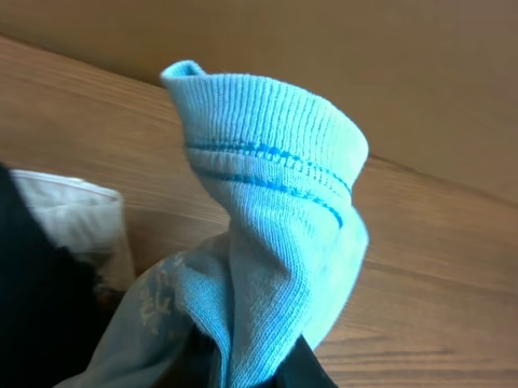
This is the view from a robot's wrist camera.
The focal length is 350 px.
Need depth of the ribbed hem at (x=244, y=112) from the camera. Use a full sentence.
From the viewpoint of this photo, the ribbed hem at (x=244, y=112) is 3.3 in away.
Estimate the cream garment at (x=77, y=208)'s real width, not how big it looks in the image. Use a full sentence.
To fit around the cream garment at (x=77, y=208), the fingers should spread 2.4 in.
Work out how far the black garment at (x=2, y=321) is from the camera's viewpoint. Use a full sentence.
The distance between the lens and the black garment at (x=2, y=321) is 10.1 in.
Checking: how far is the ribbed hem at (x=244, y=112) from the cream garment at (x=77, y=208)? Use a full sentence.
distance from the ribbed hem at (x=244, y=112) to the cream garment at (x=77, y=208) is roughly 10.4 in
What's the physical length of the cream garment at (x=77, y=208)? Use a full sentence.
In the real world, the longest dimension of the cream garment at (x=77, y=208) is about 4.6 in.
